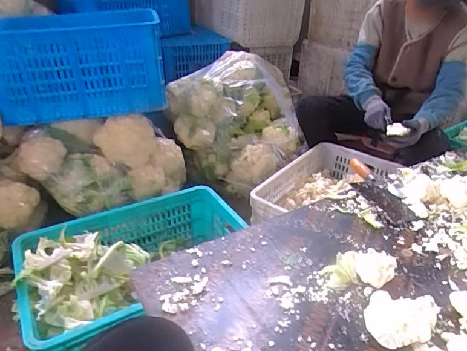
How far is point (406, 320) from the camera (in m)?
0.550
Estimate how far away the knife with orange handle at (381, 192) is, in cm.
89.4
